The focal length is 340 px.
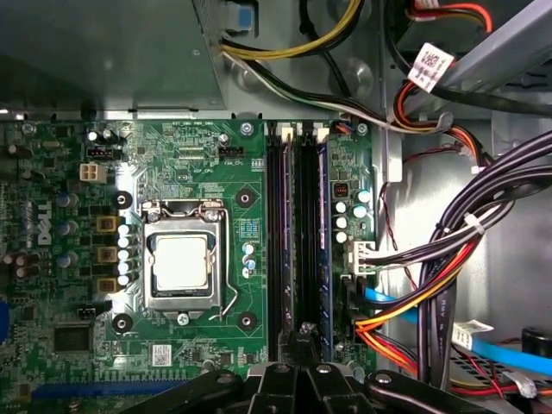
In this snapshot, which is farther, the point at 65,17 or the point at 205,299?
the point at 205,299

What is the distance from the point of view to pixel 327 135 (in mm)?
193

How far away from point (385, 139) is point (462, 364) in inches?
5.37

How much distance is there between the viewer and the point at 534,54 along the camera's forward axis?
0.413ft

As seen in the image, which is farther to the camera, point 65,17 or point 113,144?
point 113,144

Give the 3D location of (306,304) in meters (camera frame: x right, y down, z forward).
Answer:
(0.019, 0.056, 0.206)

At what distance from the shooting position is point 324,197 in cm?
19.4

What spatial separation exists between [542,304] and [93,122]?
0.323m

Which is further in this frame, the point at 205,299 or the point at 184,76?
the point at 205,299

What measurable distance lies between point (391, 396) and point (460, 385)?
0.091 metres

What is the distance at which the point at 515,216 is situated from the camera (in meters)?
0.238

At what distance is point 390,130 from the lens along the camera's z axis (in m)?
0.220

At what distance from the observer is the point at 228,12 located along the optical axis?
225mm

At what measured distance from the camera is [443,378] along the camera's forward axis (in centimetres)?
15.5

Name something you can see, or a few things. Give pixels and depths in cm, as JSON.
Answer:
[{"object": "green circuit board", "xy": [199, 147], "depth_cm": 21.1}, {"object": "black slot strips", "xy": [276, 242], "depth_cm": 20.7}, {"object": "processor socket", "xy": [182, 263], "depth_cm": 20.3}]

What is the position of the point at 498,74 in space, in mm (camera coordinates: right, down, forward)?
(93, -57, 141)

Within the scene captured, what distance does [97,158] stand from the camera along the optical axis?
20.5 cm

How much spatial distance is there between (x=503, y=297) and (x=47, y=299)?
0.298 m
